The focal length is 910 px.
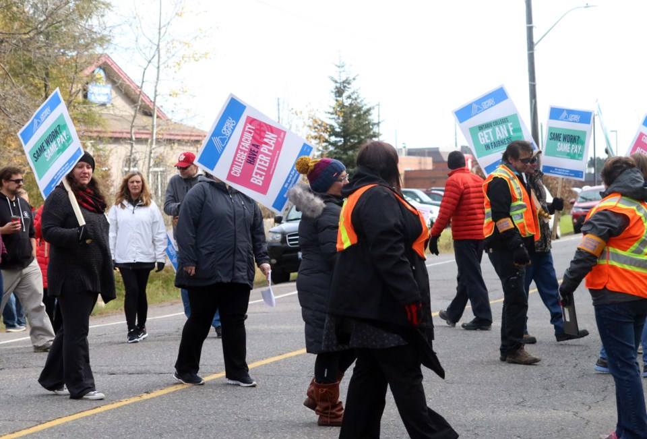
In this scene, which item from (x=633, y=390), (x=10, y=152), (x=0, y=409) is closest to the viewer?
(x=633, y=390)

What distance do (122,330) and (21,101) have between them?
9.01 meters

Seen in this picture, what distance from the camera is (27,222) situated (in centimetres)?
1005

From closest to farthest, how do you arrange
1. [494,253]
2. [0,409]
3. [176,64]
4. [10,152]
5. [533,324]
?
[0,409], [494,253], [533,324], [10,152], [176,64]

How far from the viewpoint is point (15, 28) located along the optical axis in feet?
62.4

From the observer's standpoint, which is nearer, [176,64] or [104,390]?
[104,390]

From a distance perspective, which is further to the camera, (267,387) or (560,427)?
(267,387)

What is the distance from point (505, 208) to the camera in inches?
318

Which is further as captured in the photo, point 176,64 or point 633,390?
point 176,64

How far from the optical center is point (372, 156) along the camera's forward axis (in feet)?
15.9

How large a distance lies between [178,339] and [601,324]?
19.5 ft

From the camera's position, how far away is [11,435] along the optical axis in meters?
5.92

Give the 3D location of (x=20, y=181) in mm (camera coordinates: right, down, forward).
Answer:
(-3180, -396, 9586)

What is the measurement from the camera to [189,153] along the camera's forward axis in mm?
10344

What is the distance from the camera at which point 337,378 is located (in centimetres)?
614

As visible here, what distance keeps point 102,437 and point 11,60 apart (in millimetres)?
15141

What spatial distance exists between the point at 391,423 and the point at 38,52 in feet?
47.7

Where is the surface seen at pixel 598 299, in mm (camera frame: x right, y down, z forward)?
(1666, 481, 5527)

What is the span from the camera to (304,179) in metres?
20.2

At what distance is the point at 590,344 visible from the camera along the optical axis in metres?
9.21

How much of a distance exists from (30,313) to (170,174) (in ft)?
82.9

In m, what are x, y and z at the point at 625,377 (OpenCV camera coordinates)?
(1.78, 0.93, 5.37)

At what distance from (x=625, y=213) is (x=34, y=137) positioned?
480cm
